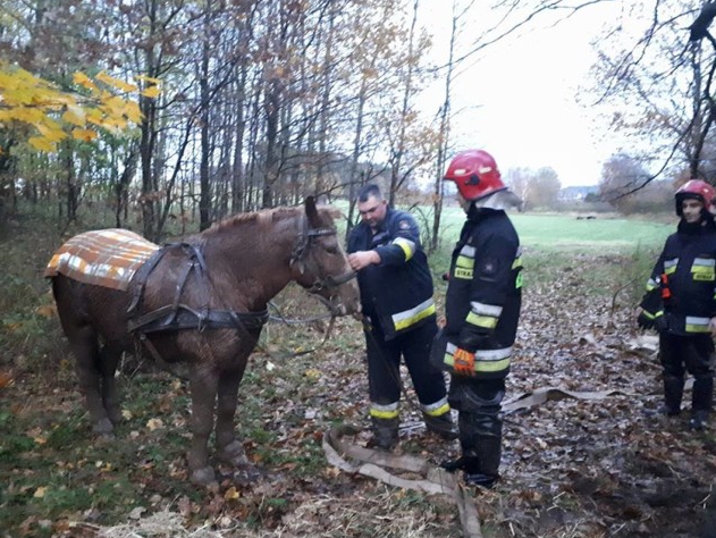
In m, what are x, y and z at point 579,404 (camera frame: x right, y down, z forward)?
(2.29, 1.40, 5.90)

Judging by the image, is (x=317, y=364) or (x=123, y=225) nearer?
(x=317, y=364)

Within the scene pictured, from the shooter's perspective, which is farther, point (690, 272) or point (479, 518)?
point (690, 272)

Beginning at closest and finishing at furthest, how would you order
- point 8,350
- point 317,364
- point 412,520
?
1. point 412,520
2. point 8,350
3. point 317,364

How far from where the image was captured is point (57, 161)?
12191mm

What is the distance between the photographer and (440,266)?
1759cm

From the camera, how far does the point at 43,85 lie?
344 cm

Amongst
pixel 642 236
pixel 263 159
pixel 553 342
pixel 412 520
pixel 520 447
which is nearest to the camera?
pixel 412 520

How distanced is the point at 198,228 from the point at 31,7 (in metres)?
4.71

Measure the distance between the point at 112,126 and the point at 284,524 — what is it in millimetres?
2747

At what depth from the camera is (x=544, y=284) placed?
1650 cm

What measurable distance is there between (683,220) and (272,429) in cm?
423

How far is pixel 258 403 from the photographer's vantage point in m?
5.87

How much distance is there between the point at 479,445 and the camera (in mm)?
4033

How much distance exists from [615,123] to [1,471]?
17543mm

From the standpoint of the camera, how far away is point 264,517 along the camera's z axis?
3752mm

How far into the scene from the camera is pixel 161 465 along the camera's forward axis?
14.5ft

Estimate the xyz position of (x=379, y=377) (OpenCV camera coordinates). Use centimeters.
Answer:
(19, 95, 497)

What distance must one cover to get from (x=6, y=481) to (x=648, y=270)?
12.1 metres

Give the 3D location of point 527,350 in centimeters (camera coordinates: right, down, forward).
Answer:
(259, 124, 872)

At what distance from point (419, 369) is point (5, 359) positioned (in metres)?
4.58

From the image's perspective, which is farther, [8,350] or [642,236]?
[642,236]

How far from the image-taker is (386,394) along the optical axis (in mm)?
4952
